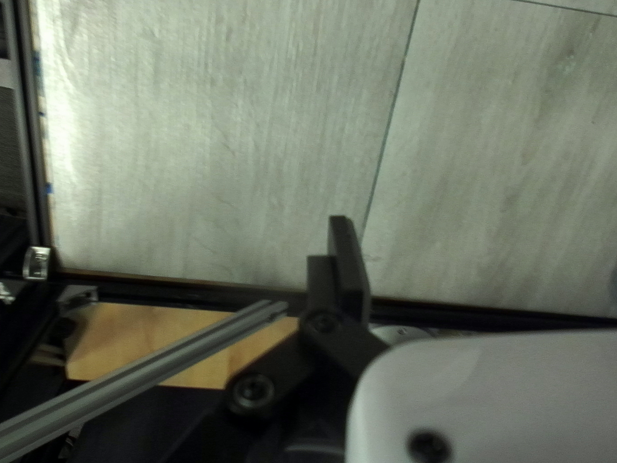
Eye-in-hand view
Prompt: How much distance separates the camera from point <298, 103>? Use a full sentence.
Response: The camera is separated from point <298, 103> by 41.0 cm.

Prompt: distance from camera to point <390, 239>? Use a full sentence.
Response: Point <390, 239> appears at a camera distance of 47.9 cm.

Prompt: What depth does the camera see point <23, 290> at? Use a full sentence.
Response: Measured from the camera, point <23, 290> is 44.0 cm away.

Prompt: How far off is point <274, 30> from whoever took this picture? Use a full sentence.
Response: In camera coordinates, point <274, 30> has a depth of 38.1 cm.

Prompt: What distance is point <78, 171> from the camera at? Use a full sentence.
Response: Point <78, 171> appears at a camera distance of 42.6 cm.

Prompt: Work out how far point <508, 77> is from point <23, 290>. Use a full sentence.
Response: From point <508, 77> to point <23, 290> it is 49.4 cm.

Prompt: How much is the distance from point <78, 171> to point <337, 143>? Use a full sentence.
Response: The direct distance between point <78, 171> and point <337, 143> works out to 24.4 cm.

